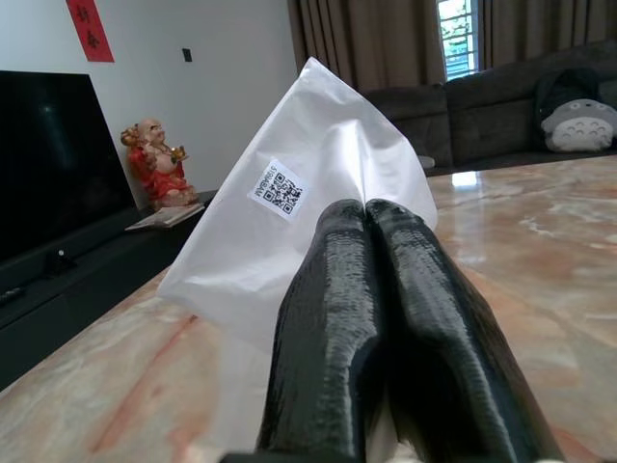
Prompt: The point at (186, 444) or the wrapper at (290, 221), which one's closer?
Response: wrapper at (290, 221)

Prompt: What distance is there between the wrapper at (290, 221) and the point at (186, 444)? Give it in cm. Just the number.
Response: 22.6

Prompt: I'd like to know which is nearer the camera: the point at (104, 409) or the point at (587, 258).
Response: point at (104, 409)

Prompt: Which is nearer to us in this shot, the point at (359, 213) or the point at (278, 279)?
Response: point at (359, 213)

